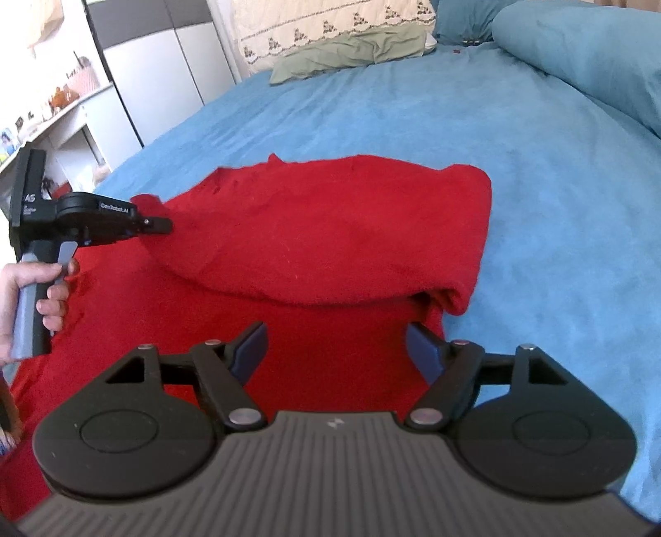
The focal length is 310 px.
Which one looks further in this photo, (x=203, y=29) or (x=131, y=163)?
(x=203, y=29)

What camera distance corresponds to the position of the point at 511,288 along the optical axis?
143 mm

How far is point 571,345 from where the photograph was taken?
4.23 inches

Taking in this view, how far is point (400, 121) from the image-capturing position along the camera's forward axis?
1.192 ft

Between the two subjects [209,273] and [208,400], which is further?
[209,273]

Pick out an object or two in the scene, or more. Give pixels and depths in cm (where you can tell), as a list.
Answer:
- red garment [322,231]: 19.7 cm
- rolled blue duvet [578,54]
- blue bedsheet [537,207]: 18.0 cm
- green cloth [351,54]: 89.0 cm

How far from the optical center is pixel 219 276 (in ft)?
0.65

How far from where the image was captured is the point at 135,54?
858 mm

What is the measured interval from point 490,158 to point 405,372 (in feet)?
0.70

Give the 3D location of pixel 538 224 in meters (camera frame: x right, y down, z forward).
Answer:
(0.133, -0.023, 0.169)

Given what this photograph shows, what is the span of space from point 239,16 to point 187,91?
1.709 feet

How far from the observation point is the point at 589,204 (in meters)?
0.16

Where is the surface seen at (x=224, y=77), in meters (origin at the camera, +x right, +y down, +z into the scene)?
(-0.644, -1.056, 1.464)

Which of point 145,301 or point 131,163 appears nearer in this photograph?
point 145,301

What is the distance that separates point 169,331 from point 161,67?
142.1 cm

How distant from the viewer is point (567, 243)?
150 millimetres

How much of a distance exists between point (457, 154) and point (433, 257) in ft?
0.53

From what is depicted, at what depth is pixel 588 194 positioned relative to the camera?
0.17 m
